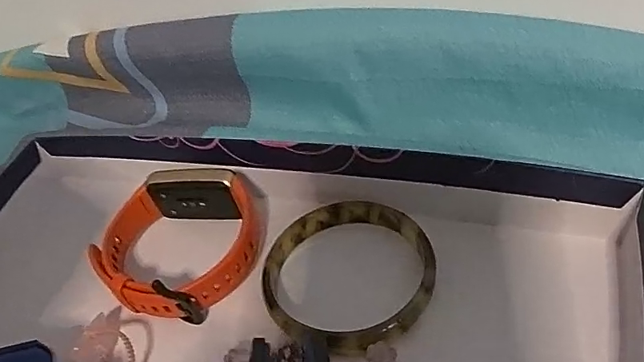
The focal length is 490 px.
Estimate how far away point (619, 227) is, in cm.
14.7
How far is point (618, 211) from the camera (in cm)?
14.3
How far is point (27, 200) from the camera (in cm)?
25.1
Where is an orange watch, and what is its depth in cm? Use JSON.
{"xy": [170, 192], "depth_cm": 20.4}
